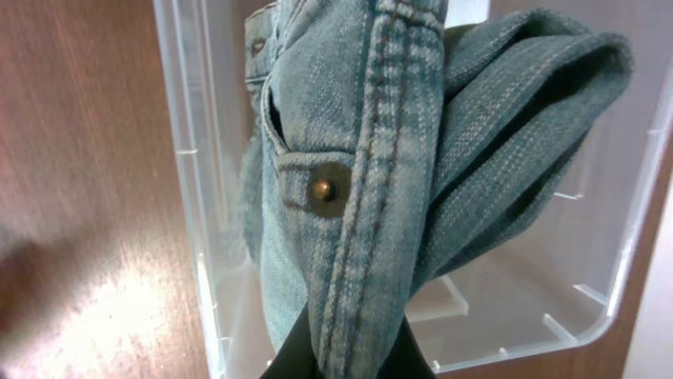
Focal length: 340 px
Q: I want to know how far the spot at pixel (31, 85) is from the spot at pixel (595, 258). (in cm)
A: 58.3 centimetres
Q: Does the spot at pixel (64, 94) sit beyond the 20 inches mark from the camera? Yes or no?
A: no
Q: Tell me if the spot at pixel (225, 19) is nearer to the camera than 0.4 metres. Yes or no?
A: yes
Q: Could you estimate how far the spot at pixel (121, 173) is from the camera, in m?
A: 0.268 metres
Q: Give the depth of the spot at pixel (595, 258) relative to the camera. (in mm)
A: 413 millimetres
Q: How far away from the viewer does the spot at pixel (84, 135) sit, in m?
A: 0.255 metres
